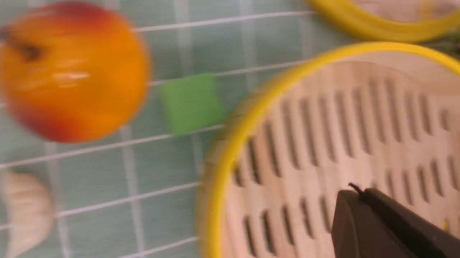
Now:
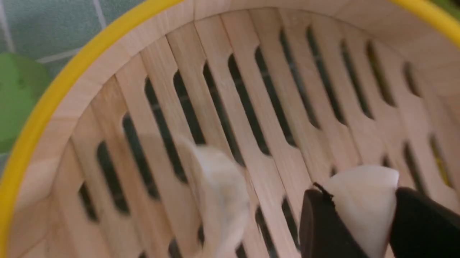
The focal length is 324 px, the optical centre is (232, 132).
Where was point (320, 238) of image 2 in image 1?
on the gripper
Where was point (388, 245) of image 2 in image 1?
on the gripper
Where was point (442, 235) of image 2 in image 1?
on the gripper
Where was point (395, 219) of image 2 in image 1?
on the gripper
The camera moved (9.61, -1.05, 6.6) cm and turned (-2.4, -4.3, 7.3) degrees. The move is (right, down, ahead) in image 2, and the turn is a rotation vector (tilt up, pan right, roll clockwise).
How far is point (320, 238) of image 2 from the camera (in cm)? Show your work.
Match in image 1: it moves with the camera, so can't triangulate
Depth by eye ≈ 8.1 cm
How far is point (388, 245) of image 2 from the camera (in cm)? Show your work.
Match in image 1: it moves with the camera, so can't triangulate
Depth by eye ≈ 11.1 cm
